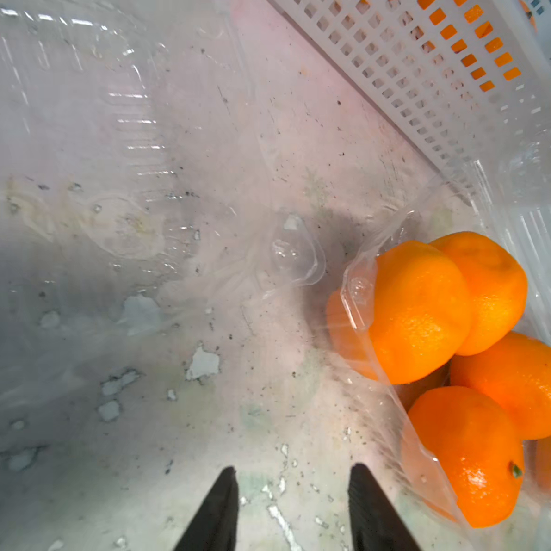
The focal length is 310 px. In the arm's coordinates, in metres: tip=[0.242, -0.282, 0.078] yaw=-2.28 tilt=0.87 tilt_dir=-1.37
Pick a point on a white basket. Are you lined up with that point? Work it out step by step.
White basket: at (444, 58)
Where the gripper would land if lowered vertically: (212, 427)
Error right in the picture ~ 0.115 m
Error up in the picture ~ 0.201 m
Picture right, in the arm's axes = (cos(yaw), sin(yaw)) = (cos(-2.28), sin(-2.28)) = (-0.651, -0.759)
Picture up, in the arm's axes = (-sin(yaw), cos(yaw)) = (0.759, -0.651)
Move = error right * picture right + error up * picture up = 0.115 * (-0.651, -0.759) + 0.201 * (0.759, -0.651) = (0.078, -0.218) m
Target = tip + move = (0.242, -0.282) + (0.078, -0.218) = (0.320, -0.500) m
Length of the move = sqrt(0.078**2 + (-0.218)**2) = 0.232 m
Lined up (within 0.02 m)? 0.232 >= 0.02, so no
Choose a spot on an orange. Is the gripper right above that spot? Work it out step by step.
Orange: at (494, 274)
Where the gripper would land if lowered vertically: (212, 427)
Error right in the picture ~ 0.135 m
Error up in the picture ~ 0.073 m
Picture right, in the arm's axes = (cos(yaw), sin(yaw)) = (cos(-2.28), sin(-2.28)) = (-0.651, -0.759)
Picture up, in the arm's axes = (-sin(yaw), cos(yaw)) = (0.759, -0.651)
Move = error right * picture right + error up * picture up = 0.135 * (-0.651, -0.759) + 0.073 * (0.759, -0.651) = (-0.032, -0.150) m
Target = tip + move = (0.242, -0.282) + (-0.032, -0.150) = (0.210, -0.432) m
Length of the move = sqrt((-0.032)**2 + (-0.150)**2) = 0.153 m
Lined up (within 0.02 m)? 0.153 >= 0.02, so no
